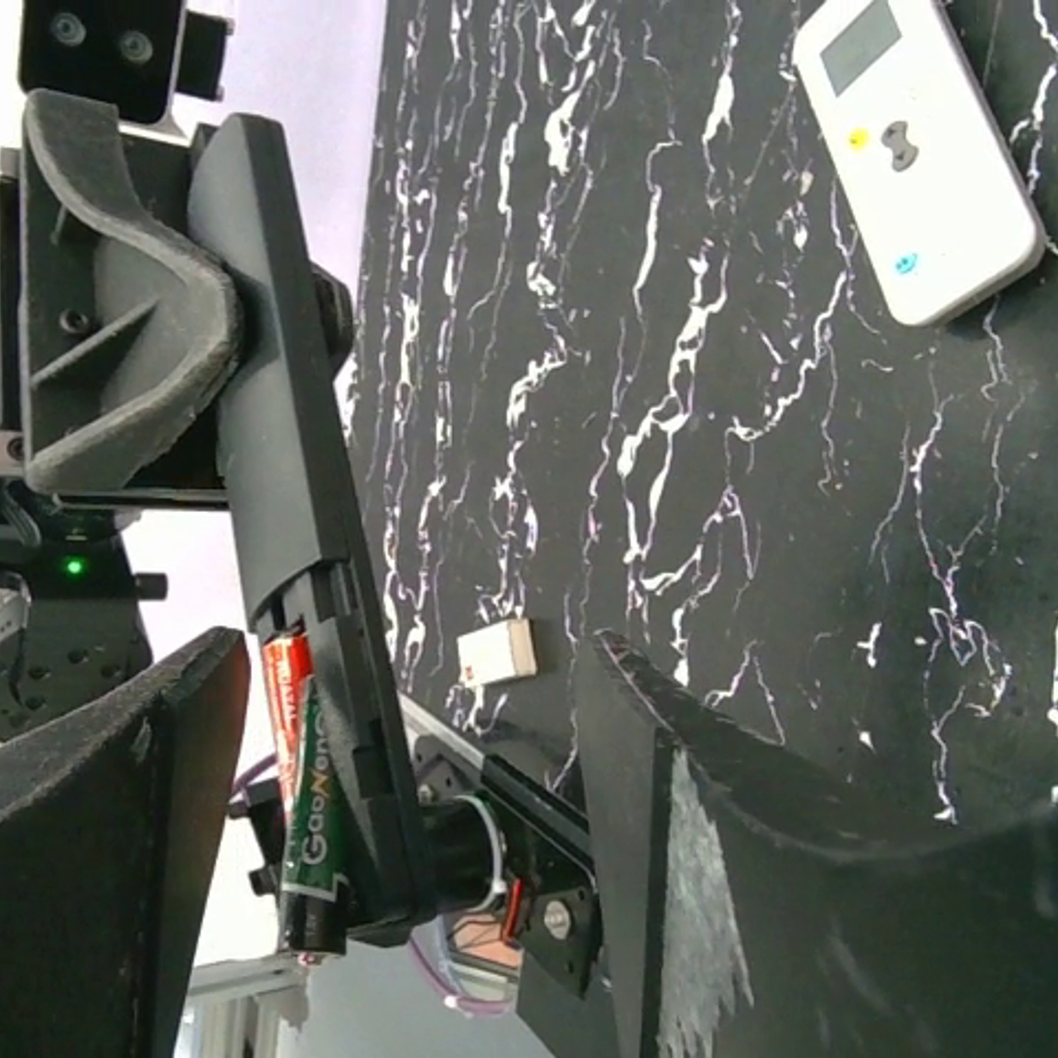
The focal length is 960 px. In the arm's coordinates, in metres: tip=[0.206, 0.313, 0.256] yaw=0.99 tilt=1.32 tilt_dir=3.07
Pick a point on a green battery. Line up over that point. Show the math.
Green battery: at (314, 935)
Spot straight below the gripper: (405, 651)
Gap right in the image ≈ -0.003 m
Gap up in the image ≈ -0.041 m
Image right, in the arm's axes = (cos(yaw), sin(yaw)) = (cos(0.99), sin(0.99)) = (0.549, 0.836)
Image up, in the arm's axes = (-sin(yaw), cos(yaw)) = (-0.836, 0.549)
Move = gap right * image right + gap up * image up = -0.003 * (0.549, 0.836) + (-0.041) * (-0.836, 0.549) = (0.033, -0.025) m
Goal = tip + move = (0.206, 0.313) + (0.033, -0.025) = (0.239, 0.288) m
Length of the move = sqrt(0.033^2 + (-0.025)^2) = 0.041 m
Lined up before the move (within 0.02 m)? 0.041 >= 0.02, so no
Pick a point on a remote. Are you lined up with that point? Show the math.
Remote: at (951, 225)
Spot straight below the gripper: (405, 651)
Gap right in the image ≈ -0.040 m (measured parallel to the ground, though from here the point appears right of the landing spot)
Gap up in the image ≈ 0.135 m
Image right, in the arm's axes = (cos(yaw), sin(yaw)) = (cos(0.99), sin(0.99)) = (0.549, 0.836)
Image up, in the arm's axes = (-sin(yaw), cos(yaw)) = (-0.836, 0.549)
Move = gap right * image right + gap up * image up = -0.040 * (0.549, 0.836) + 0.135 * (-0.836, 0.549) = (-0.135, 0.041) m
Goal = tip + move = (0.206, 0.313) + (-0.135, 0.041) = (0.071, 0.354) m
Length of the move = sqrt((-0.135)^2 + 0.041^2) = 0.141 m
Lined up (within 0.02 m)? 0.141 >= 0.02, so no
